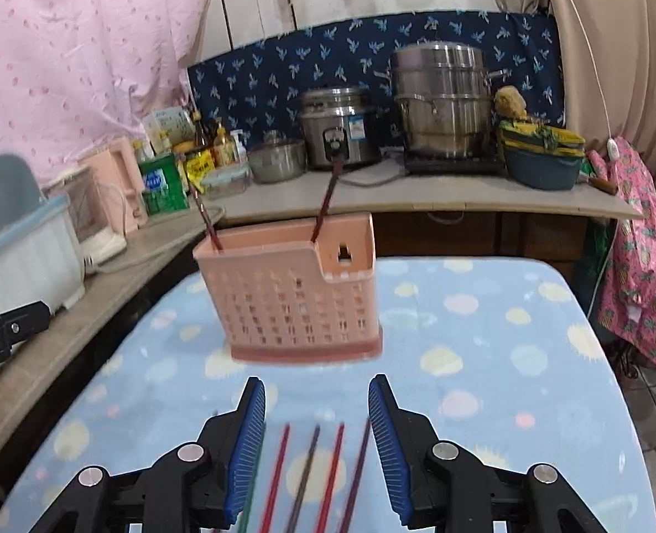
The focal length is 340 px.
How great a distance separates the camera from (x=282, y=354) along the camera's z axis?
38.3cm

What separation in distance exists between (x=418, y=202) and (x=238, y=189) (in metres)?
0.54

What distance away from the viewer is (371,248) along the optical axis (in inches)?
14.05

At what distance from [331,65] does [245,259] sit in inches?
41.93

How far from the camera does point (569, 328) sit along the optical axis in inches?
13.67

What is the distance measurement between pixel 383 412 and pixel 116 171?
2.861ft

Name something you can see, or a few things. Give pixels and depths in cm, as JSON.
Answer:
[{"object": "cloth-covered table", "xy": [507, 373], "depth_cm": 31.1}]

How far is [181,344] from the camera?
17.50 inches

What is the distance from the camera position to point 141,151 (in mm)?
1041

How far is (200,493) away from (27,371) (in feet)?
1.61

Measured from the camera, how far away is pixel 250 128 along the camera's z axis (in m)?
1.32

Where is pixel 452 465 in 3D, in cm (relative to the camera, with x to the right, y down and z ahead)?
(2.8, 4.4, 6.4)

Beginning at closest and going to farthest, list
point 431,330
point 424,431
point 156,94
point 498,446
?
1. point 424,431
2. point 498,446
3. point 431,330
4. point 156,94

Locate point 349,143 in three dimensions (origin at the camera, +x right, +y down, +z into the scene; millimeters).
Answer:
(64, -367, 974)

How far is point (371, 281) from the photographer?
1.102ft

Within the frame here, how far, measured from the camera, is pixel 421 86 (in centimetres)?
78.1

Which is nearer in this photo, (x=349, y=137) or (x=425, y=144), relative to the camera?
(x=425, y=144)

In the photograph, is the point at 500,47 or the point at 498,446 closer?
the point at 498,446
